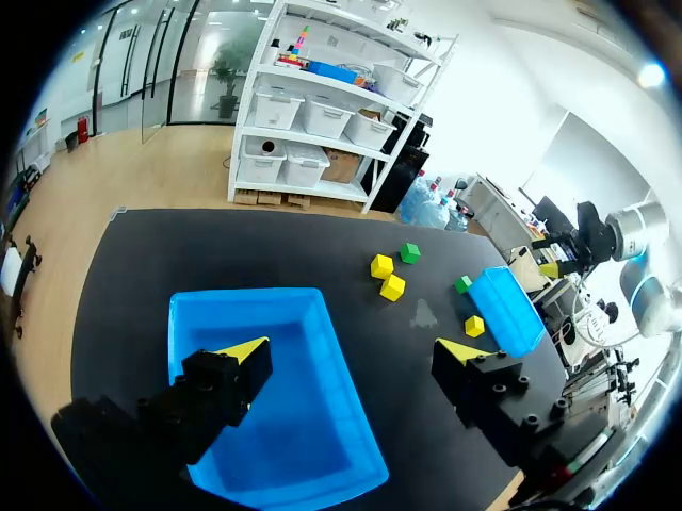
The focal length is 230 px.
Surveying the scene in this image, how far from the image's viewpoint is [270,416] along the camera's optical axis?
195mm

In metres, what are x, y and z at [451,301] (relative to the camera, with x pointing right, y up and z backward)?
(0.218, -0.091, -0.451)

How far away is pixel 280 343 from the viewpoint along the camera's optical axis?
259mm

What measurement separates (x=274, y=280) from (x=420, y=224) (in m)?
1.717

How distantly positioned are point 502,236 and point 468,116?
1.716 m

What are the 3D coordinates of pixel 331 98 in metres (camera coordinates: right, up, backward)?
(-0.152, 1.267, -1.423)

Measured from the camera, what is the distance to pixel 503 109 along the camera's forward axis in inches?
72.17

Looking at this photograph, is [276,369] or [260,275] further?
[260,275]

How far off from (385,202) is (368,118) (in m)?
0.857

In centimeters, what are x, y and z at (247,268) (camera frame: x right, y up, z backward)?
(-15.6, -1.3, -31.3)

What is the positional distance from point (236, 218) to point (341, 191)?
145.4 centimetres

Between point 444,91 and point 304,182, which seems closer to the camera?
point 304,182

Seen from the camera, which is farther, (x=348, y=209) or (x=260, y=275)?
(x=348, y=209)

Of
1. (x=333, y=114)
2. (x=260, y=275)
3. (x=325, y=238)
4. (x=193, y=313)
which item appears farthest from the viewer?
(x=333, y=114)

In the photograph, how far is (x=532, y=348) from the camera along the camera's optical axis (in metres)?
0.341

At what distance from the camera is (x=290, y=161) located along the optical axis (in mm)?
1360

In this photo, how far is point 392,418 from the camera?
242 mm

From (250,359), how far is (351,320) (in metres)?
0.252

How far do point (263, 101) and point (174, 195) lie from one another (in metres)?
0.945

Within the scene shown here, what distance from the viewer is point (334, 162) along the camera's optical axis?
1.627 meters

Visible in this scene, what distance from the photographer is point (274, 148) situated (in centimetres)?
121.1

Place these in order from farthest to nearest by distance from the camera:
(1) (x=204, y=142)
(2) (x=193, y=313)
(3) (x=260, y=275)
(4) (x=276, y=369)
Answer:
(1) (x=204, y=142) → (3) (x=260, y=275) → (4) (x=276, y=369) → (2) (x=193, y=313)

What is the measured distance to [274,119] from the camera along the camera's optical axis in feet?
3.630
